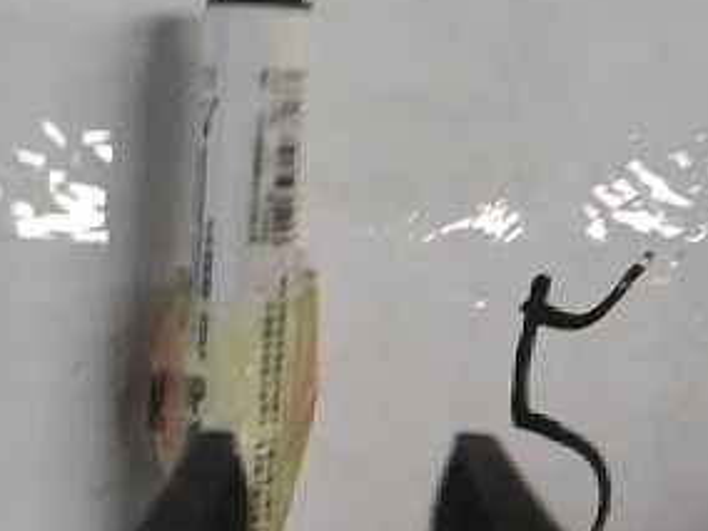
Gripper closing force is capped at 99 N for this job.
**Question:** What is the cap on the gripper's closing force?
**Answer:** 99 N

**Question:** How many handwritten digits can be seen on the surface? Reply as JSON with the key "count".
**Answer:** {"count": 1}

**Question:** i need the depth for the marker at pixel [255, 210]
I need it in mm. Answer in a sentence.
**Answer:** The marker at pixel [255, 210] lies at roughly 170 millimeters from the camera.

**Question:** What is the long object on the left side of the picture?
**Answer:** A marker pen with a label

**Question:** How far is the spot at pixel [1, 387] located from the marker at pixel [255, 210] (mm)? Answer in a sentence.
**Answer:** The Euclidean distance from the spot at pixel [1, 387] to the marker at pixel [255, 210] measures 47 millimeters.

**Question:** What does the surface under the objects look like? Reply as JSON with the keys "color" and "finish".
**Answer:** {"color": "light grey or white", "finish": "glossy"}

